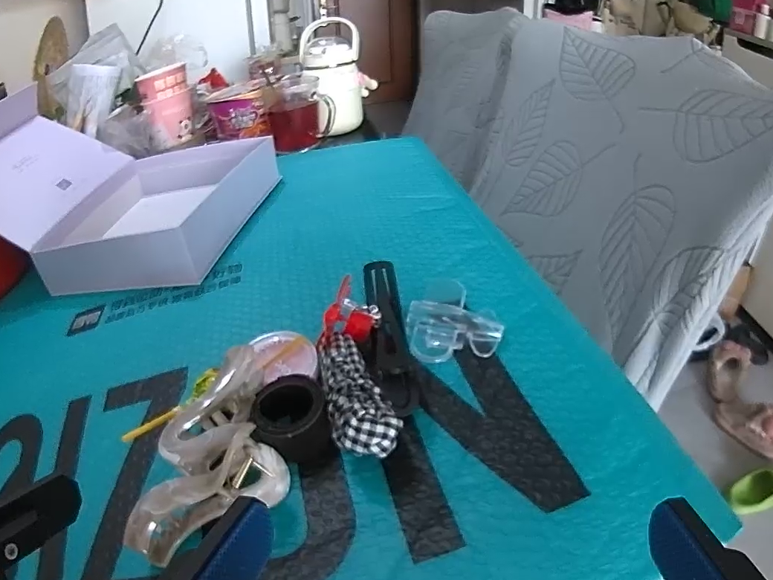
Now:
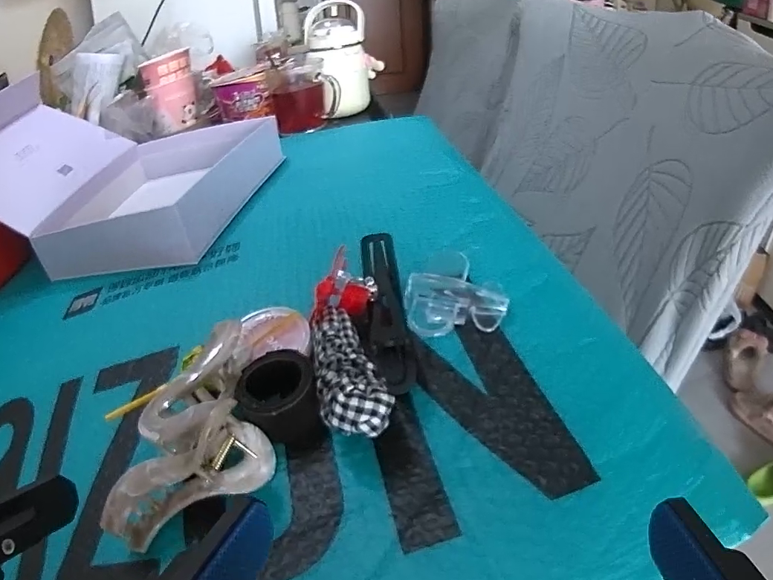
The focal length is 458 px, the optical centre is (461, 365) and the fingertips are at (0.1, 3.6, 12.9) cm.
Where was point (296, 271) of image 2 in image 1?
[298, 294]
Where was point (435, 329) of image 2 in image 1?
[436, 356]
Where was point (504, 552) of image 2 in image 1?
[505, 560]
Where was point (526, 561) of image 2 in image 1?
[525, 568]
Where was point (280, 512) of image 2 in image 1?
[295, 526]
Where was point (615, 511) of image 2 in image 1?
[605, 522]
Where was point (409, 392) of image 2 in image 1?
[413, 414]
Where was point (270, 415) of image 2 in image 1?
[285, 437]
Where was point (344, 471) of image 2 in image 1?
[355, 489]
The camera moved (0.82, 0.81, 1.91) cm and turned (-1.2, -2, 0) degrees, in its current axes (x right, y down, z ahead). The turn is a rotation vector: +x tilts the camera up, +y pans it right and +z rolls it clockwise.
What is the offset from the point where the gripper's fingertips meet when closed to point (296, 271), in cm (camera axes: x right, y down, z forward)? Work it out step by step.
In image 1: (298, 294)
Lens distortion: too large to triangulate
Depth by eye ≈ 31.2 cm
Right of the camera ≈ -12.0 cm
Down from the camera ≈ -6.8 cm
Offset = (right, down, depth) − fingertips = (-12.0, -6.8, 31.2) − (0.1, 3.6, 12.9) = (-12.1, -10.4, 18.3) cm
Between the fingers? no
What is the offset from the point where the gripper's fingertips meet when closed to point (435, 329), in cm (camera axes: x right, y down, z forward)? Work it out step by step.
In image 1: (436, 356)
Lens distortion: small
With the camera's turn undone = (436, 356) rotated by (1.2, 2, 0) degrees = (452, 346)
Parallax in x = 452 − 435 = 17 px
Pixels from centre = 452 − 461 = -9 px
Depth = (focal length × move right − pixels from centre × move ahead) ÷ parallax = (458 × 0.82 − (-9) × 1.91) ÷ 17 = (375.56 − (-17.19)) ÷ 17 = 392.75 ÷ 17 = 23.1 cm
Right of the camera = (x − centre x) × depth ÷ focal length = (435 − 461) × 23.1 ÷ 458 = -1.3 cm
Down from the camera = (y − centre y) × depth ÷ focal length = (329 − 365) × 23.1 ÷ 458 = -1.8 cm
Offset = (right, down, depth) − fingertips = (-1.3, -1.8, 23.1) − (0.1, 3.6, 12.9) = (-1.4, -5.4, 10.2) cm
Between the fingers? no
